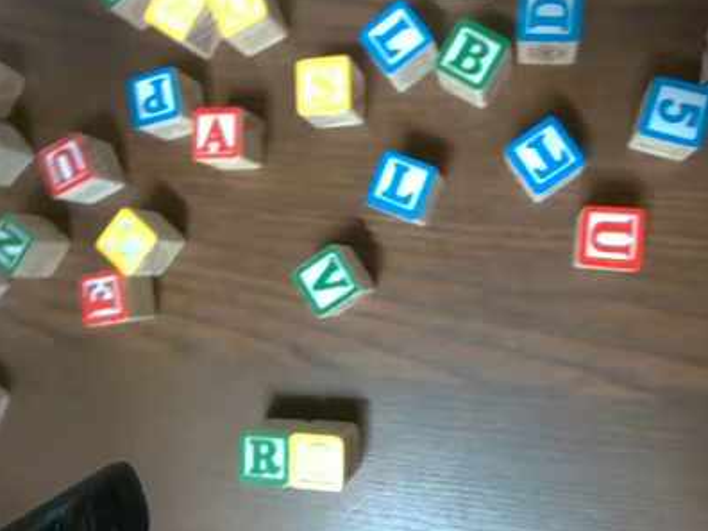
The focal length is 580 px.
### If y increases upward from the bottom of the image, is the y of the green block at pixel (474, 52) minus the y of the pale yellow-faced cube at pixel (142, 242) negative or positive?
positive

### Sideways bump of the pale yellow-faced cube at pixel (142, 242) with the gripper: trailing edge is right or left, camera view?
right

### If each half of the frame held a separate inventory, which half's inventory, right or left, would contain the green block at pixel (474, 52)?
right

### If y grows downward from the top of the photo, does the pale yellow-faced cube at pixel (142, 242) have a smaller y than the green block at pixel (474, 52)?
no

